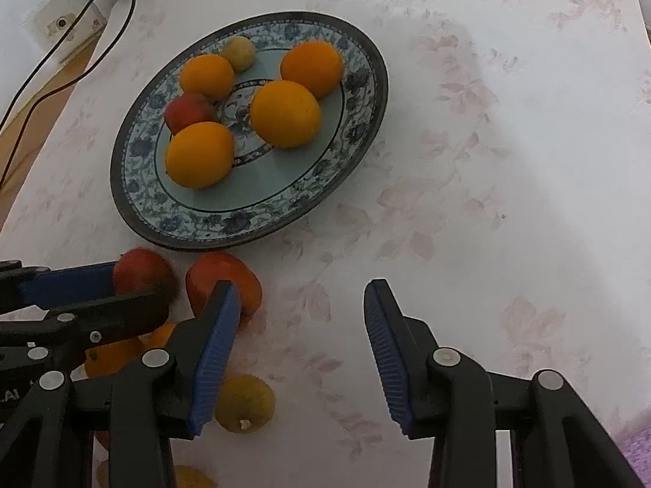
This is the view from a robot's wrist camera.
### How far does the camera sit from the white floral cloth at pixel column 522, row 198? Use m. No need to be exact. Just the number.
0.14

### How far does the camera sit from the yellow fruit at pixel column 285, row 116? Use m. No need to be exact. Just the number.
0.17

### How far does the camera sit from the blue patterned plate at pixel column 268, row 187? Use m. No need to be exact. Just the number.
0.18

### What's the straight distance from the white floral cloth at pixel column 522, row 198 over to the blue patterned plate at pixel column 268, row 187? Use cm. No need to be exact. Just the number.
12

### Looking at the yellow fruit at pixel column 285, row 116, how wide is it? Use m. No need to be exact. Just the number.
0.04

